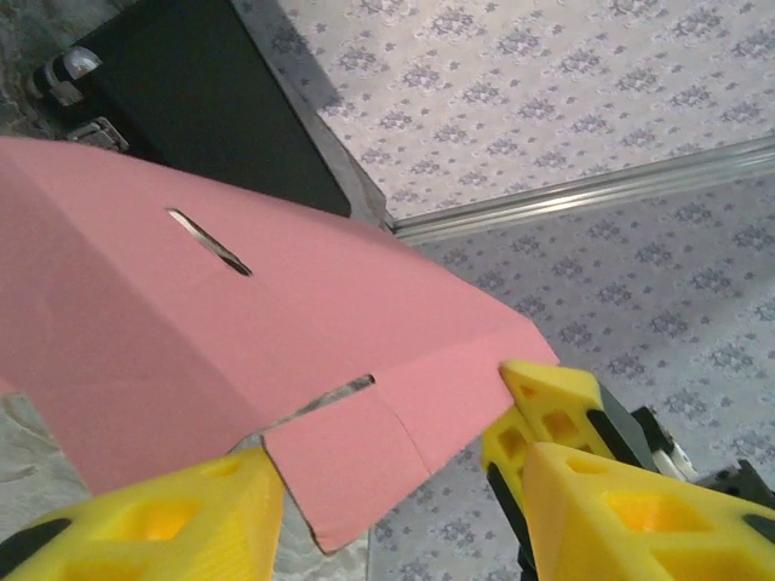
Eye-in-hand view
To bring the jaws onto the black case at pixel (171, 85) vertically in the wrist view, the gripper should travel 6 cm up.
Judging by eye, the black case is 37 cm from the camera.
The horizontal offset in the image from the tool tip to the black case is 18 cm left.
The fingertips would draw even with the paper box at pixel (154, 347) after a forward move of 2 cm.
